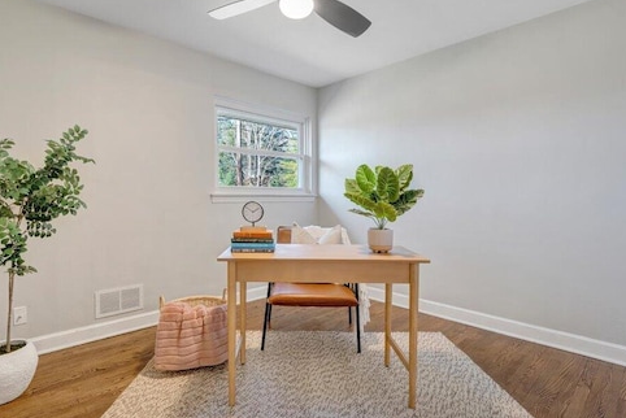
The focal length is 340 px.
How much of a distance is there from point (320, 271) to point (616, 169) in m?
2.06

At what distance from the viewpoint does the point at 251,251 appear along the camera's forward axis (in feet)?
5.90

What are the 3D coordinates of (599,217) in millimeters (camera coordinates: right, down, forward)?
(1863, 51, 2402)

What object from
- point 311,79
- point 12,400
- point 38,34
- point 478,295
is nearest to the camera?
point 12,400

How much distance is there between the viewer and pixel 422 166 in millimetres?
3283

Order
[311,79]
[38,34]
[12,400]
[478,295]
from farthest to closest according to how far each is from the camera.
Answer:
[311,79] → [478,295] → [38,34] → [12,400]

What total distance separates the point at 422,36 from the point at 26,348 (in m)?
3.44

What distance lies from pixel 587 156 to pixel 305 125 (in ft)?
8.63

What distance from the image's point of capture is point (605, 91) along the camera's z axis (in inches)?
92.8

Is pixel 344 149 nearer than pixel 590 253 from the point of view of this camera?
No

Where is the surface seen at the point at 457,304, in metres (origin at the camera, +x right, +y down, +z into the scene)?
(1.22, 0.81, 3.07)

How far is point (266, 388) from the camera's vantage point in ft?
6.12

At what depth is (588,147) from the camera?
2.43 m

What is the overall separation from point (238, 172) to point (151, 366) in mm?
1958

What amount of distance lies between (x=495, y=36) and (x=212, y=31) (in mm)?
2256

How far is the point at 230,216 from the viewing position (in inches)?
130

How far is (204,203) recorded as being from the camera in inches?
122

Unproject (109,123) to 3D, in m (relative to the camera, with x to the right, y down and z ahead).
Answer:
(-1.55, -0.65, 2.49)

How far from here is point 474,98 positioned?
296cm

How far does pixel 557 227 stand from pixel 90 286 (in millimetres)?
3381

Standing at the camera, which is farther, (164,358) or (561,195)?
(561,195)

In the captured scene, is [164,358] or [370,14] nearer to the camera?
[164,358]

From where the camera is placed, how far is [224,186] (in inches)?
131
